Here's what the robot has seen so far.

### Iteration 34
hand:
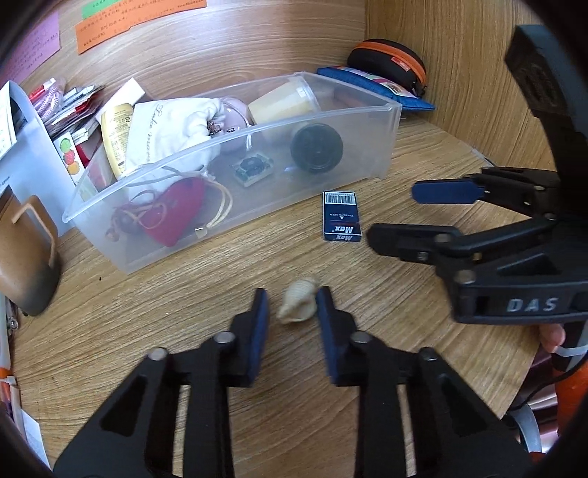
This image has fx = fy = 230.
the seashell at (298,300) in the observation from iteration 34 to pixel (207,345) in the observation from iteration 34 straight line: 5.7 cm

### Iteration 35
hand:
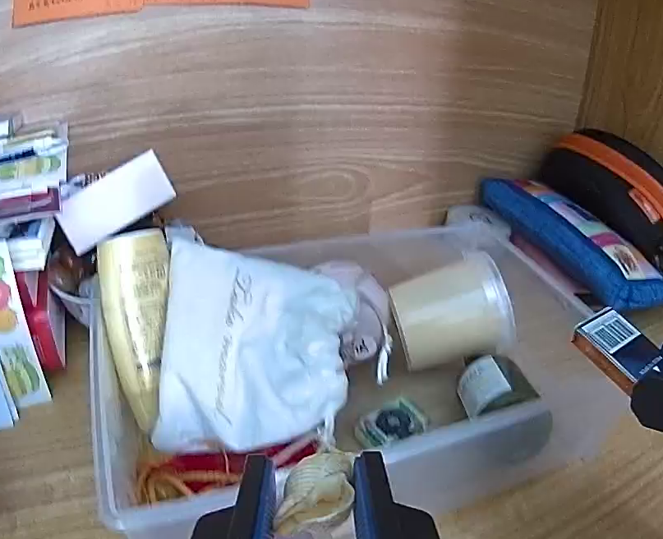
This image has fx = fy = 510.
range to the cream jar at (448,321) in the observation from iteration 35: 28.1 cm
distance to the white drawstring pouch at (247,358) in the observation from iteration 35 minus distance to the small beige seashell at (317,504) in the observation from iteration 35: 11.4 cm
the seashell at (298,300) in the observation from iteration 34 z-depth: 11.7 cm
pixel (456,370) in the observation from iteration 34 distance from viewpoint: 9.1 cm
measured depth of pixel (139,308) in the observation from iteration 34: 12.6 cm
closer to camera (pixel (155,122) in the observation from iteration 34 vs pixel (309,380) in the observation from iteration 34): pixel (309,380) in the observation from iteration 34
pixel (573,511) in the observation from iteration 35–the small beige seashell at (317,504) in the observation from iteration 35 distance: 19.0 cm
